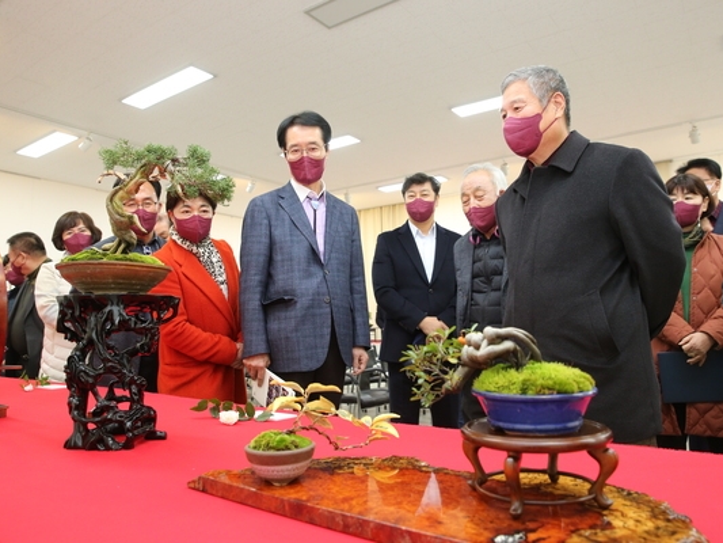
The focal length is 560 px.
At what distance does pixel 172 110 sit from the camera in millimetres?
5994

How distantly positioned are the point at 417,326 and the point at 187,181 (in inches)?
65.2

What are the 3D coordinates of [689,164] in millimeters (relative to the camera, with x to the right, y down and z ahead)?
(1833, -594, 3069)

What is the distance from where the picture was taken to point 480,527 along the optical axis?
61 centimetres

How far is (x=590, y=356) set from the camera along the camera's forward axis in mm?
1398

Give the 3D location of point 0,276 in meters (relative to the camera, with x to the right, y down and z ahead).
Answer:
(-0.86, 0.01, 1.36)

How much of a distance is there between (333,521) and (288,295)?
148cm

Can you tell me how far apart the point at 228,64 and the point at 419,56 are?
1.70 metres

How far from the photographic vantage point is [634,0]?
4.04m

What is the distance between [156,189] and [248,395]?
3.45 feet

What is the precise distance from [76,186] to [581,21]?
8205 mm

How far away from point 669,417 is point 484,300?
88 cm

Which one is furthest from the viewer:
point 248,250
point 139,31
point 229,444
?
point 139,31

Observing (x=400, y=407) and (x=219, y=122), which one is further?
(x=219, y=122)

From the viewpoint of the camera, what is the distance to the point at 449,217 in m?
10.8

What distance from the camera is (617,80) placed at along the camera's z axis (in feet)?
17.8

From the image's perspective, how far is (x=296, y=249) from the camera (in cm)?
218

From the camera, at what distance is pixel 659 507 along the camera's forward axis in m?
0.65

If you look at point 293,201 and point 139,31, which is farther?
point 139,31

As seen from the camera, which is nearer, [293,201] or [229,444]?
[229,444]

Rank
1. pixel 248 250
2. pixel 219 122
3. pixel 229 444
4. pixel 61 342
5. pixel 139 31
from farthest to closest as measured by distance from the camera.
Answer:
pixel 219 122 > pixel 139 31 > pixel 61 342 > pixel 248 250 > pixel 229 444

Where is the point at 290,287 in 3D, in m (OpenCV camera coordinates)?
(-0.27, 0.06, 2.13)

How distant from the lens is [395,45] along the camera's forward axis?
4.70m
